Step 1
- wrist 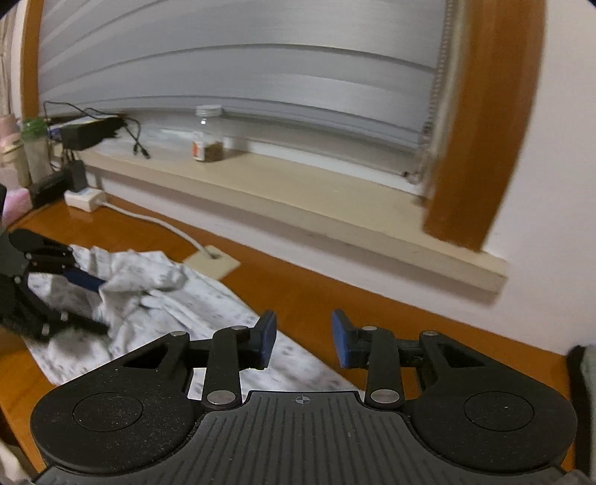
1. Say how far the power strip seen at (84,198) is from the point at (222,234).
about 13.6 inches
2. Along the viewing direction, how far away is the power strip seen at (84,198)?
about 17.6 inches
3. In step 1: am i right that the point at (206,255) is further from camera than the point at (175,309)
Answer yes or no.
yes
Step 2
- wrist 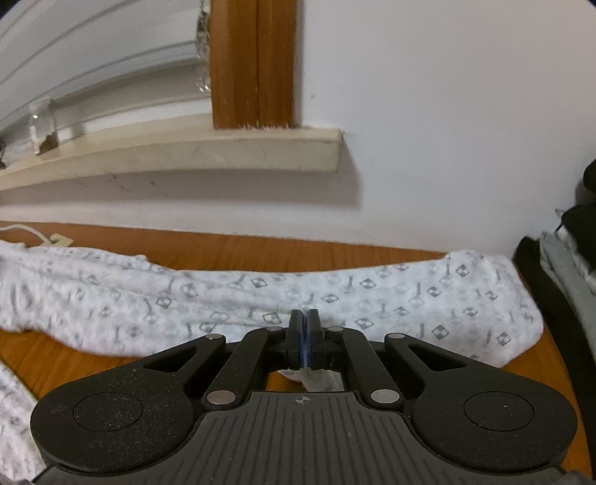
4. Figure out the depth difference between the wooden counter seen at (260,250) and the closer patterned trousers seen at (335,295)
about 2.4 inches
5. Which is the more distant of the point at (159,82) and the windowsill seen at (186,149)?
the point at (159,82)
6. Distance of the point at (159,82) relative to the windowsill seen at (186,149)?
about 7.0 inches
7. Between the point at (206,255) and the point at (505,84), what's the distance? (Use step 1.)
about 16.7 inches
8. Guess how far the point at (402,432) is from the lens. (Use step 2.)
about 1.7 inches
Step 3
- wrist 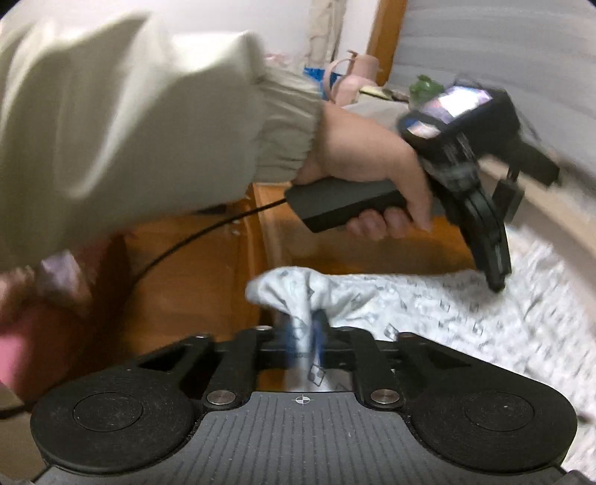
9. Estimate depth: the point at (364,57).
about 24.3 inches
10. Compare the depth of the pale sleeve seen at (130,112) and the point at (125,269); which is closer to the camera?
the pale sleeve seen at (130,112)
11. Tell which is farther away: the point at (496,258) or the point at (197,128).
the point at (496,258)
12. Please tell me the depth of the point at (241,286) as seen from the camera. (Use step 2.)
about 8.3 inches
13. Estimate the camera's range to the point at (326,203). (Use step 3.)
about 8.2 inches
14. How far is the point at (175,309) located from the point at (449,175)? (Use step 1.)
about 13.0 inches
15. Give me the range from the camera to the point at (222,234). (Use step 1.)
about 17.1 inches
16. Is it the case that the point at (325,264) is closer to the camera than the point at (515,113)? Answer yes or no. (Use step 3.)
no
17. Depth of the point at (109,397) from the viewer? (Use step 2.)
about 1.8 inches
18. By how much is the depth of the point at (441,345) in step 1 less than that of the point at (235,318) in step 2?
4.0 inches
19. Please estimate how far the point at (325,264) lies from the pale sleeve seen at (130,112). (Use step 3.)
about 7.3 inches
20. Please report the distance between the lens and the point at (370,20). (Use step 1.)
about 9.9 inches
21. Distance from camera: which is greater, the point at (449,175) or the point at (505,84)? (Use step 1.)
the point at (449,175)
